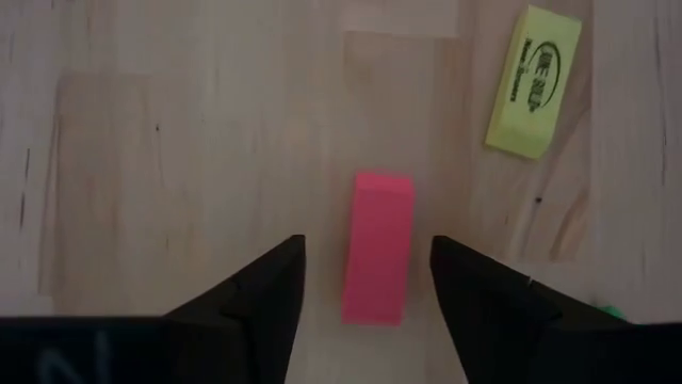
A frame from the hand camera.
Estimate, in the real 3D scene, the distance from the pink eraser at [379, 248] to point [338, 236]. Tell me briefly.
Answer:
About 15 mm apart.
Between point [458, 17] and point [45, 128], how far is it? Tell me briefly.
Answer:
Just about 143 mm.
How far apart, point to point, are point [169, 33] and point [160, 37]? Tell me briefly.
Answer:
approx 3 mm
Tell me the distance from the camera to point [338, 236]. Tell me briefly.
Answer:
Approximately 118 mm.
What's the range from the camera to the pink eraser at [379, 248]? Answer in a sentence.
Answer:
It's 111 mm away.
